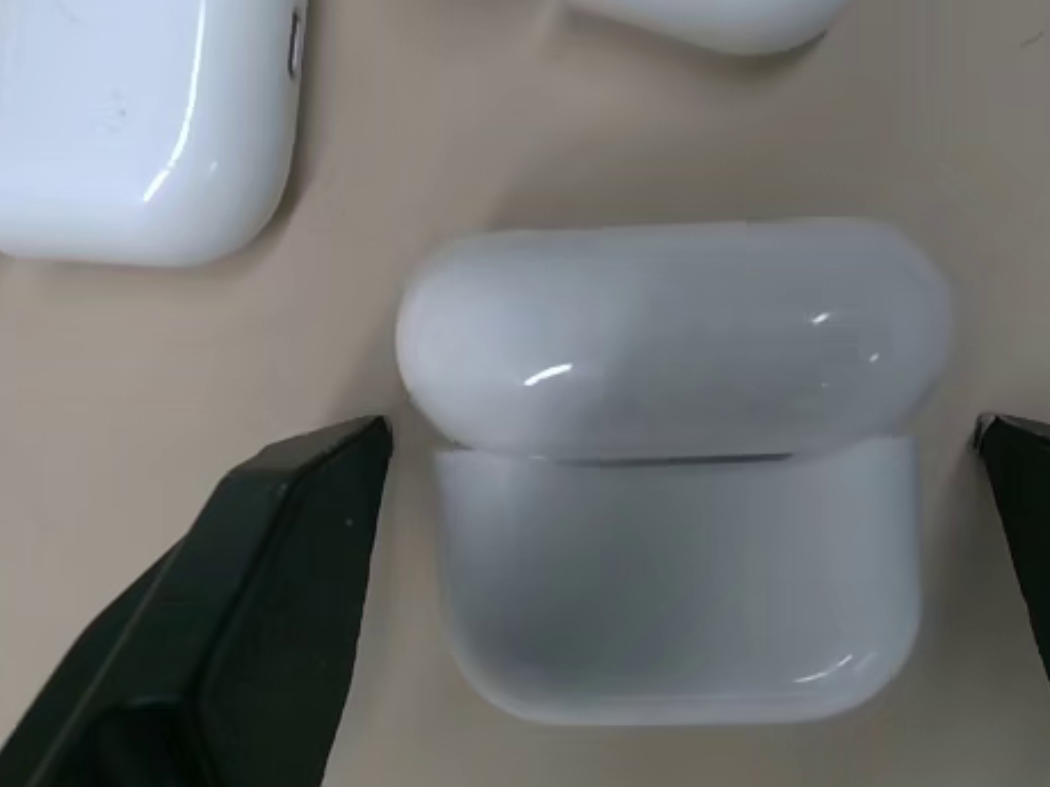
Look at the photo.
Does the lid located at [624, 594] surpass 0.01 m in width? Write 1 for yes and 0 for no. 1
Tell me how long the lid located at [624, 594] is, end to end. 4.5 cm
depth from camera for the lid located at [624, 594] 8.5 cm
